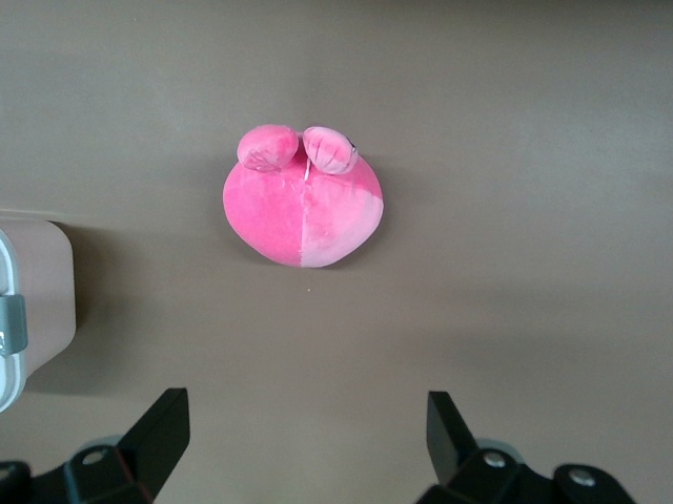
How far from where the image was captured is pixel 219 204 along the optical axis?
556mm

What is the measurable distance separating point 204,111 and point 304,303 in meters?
0.292

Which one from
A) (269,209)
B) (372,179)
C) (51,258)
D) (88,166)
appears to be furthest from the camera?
(88,166)

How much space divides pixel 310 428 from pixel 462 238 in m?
0.358

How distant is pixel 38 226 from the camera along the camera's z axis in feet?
1.688

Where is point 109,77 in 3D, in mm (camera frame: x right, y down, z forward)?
(-301, -232, 529)

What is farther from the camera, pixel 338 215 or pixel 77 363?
pixel 77 363

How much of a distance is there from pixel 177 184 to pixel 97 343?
267mm

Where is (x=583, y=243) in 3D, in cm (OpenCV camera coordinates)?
(33.7, -1.5, 55.8)

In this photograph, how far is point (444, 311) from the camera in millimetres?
576

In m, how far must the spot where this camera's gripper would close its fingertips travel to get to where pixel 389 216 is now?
0.415

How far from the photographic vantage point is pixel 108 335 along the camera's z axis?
589mm

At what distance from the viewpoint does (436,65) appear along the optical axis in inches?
20.57

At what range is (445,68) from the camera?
52.3 cm

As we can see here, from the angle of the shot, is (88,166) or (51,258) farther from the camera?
(88,166)

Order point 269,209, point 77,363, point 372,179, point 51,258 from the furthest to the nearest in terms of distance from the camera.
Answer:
point 77,363
point 51,258
point 372,179
point 269,209

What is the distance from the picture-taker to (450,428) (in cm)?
12.1

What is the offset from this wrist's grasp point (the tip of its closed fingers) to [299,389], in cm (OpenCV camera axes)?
(-4.8, 14.0, 43.5)

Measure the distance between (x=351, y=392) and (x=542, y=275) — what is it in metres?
0.318

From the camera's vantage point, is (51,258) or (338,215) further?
(51,258)

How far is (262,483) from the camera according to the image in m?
0.625

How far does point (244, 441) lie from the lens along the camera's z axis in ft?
2.014

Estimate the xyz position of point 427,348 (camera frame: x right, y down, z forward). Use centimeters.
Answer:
(12.7, 13.6, 58.5)

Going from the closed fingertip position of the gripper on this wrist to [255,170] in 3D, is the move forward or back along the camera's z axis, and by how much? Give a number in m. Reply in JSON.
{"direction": "forward", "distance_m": 0.231}

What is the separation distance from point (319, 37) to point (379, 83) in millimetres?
96

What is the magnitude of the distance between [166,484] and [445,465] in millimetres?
650

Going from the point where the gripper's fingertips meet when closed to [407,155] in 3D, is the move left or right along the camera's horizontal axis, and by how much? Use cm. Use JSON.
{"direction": "right", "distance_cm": 10.2}
